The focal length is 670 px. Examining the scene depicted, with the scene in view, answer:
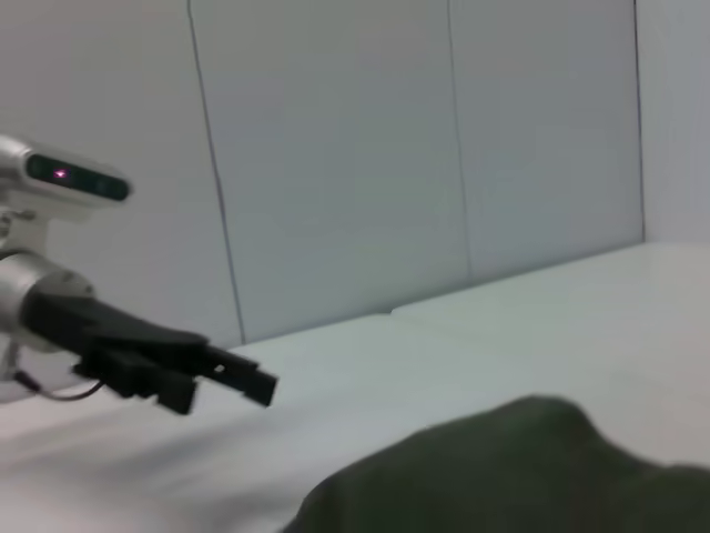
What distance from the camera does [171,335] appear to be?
0.48m

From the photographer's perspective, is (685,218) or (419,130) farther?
(685,218)

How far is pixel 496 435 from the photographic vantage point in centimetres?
48.9

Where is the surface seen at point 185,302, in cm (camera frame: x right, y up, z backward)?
(-21.7, -4.3, -83.0)

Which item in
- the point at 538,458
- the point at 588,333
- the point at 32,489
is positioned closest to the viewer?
the point at 538,458

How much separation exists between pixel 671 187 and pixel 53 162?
98.5 cm

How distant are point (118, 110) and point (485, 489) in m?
0.58

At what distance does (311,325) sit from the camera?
3.011 ft

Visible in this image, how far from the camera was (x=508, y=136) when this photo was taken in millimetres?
1043

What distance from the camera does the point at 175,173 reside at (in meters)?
0.81

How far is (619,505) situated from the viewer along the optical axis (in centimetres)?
38.3

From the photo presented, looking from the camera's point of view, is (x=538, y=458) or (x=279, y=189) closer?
(x=538, y=458)

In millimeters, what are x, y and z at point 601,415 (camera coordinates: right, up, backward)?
(185, -114, -523)

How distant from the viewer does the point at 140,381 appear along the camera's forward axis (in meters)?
0.43

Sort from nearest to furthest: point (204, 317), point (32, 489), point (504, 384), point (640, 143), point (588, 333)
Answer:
point (32, 489) → point (504, 384) → point (588, 333) → point (204, 317) → point (640, 143)

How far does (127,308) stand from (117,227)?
96 mm

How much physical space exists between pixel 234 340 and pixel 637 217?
2.474 ft

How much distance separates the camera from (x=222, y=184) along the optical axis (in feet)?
2.74

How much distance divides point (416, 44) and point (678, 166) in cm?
50.3

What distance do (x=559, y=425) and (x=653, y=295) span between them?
433 millimetres

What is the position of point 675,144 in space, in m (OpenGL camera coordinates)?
(0.515, 0.202, -1.117)

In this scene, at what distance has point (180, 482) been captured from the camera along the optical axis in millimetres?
502

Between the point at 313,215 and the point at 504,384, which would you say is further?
the point at 313,215
